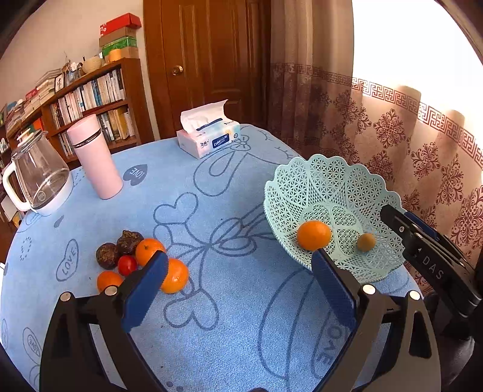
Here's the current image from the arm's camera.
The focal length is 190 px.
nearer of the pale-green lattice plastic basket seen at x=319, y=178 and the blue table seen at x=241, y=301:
blue table
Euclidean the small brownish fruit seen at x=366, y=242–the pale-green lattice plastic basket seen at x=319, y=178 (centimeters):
13.2
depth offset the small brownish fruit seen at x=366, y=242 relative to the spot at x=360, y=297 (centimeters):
13.7
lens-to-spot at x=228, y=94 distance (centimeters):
109.8
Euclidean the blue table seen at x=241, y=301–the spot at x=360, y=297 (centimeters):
14.5
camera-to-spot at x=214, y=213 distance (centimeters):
27.1
